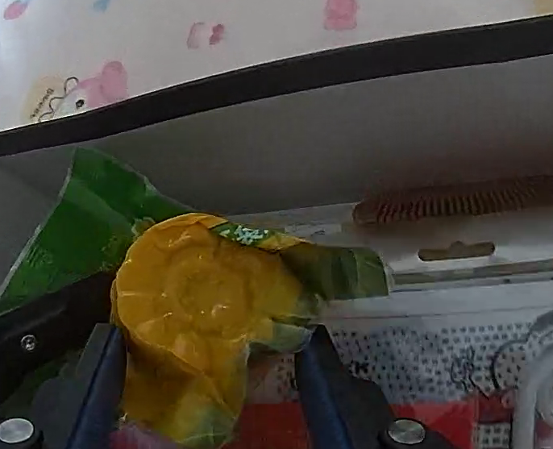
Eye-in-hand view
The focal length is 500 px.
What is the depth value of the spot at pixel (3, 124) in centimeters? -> 32.2 cm.
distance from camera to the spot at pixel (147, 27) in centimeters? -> 30.0 cm.
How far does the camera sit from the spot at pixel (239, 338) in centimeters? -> 11.7 cm.
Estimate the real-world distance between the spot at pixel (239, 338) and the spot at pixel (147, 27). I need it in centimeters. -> 25.2 cm.
